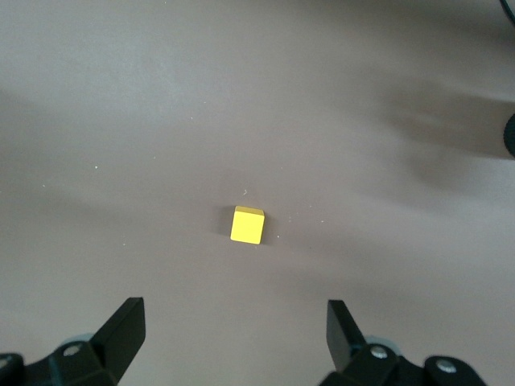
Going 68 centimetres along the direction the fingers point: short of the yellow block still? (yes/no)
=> No.
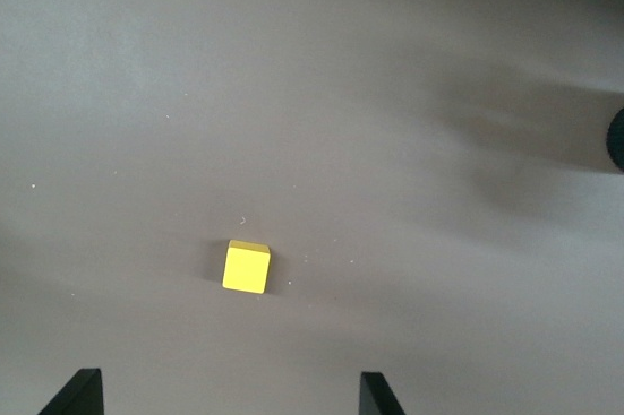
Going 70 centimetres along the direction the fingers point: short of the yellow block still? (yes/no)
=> No.
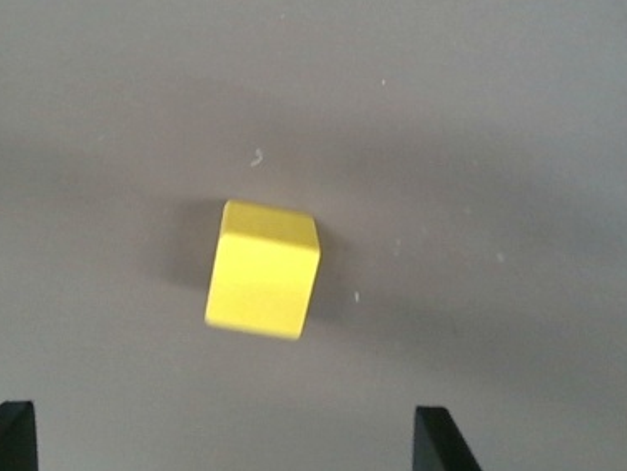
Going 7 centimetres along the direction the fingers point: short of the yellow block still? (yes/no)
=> Yes.
